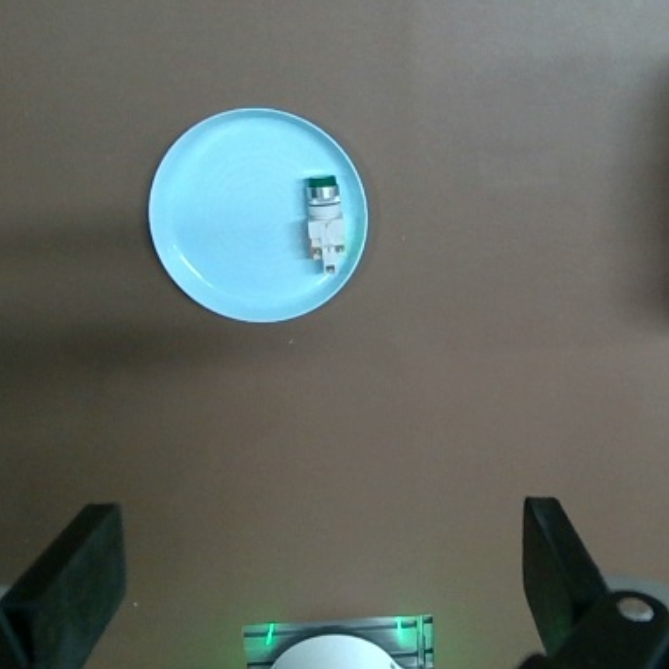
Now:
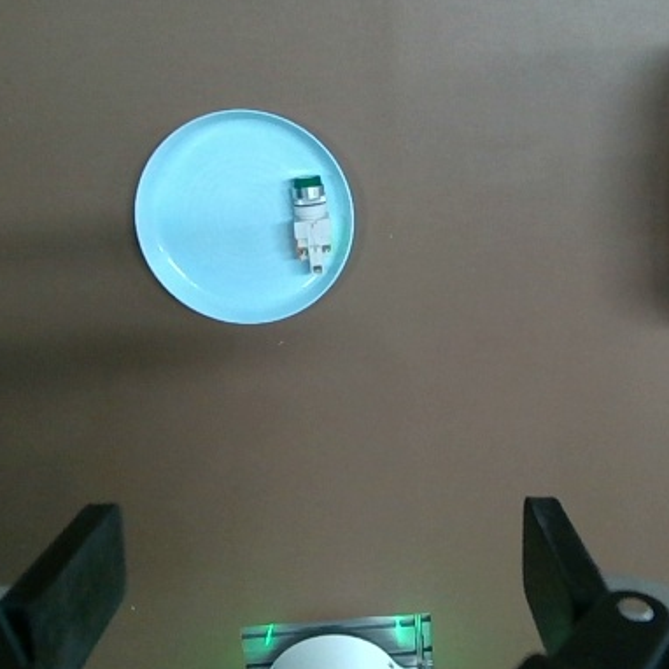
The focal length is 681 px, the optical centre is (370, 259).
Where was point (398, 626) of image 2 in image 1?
[399, 627]
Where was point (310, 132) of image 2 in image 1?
[326, 132]
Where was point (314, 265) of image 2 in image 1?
[327, 265]
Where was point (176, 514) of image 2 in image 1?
[181, 511]
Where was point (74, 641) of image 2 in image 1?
on the gripper
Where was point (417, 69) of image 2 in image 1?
[434, 71]
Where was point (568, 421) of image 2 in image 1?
[575, 425]
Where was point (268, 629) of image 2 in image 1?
[270, 628]
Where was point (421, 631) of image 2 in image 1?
[422, 632]
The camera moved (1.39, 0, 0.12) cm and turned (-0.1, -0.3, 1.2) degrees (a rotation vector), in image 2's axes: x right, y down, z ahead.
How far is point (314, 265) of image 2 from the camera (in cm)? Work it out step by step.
Same point in image 1: (327, 265)
Lens distortion: small
With the camera's turn undone = (327, 265) rotated by (0.1, 0.3, -1.2) degrees = (331, 265)
Shift in x = 331 - 314 = 17 px
Pixels from centre = 331 - 370 = -39 px
Depth = (focal length * move right - pixels from centre * move ahead) / shift = (681 * 1.39 - (-39) * 0.12) / 17 = (946.59 - (-4.68)) / 17 = 951.27 / 17 = 56.0 cm
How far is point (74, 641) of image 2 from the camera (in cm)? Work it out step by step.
Same point in image 1: it moves with the camera, so can't triangulate
Estimated depth ≈ 12.5 cm
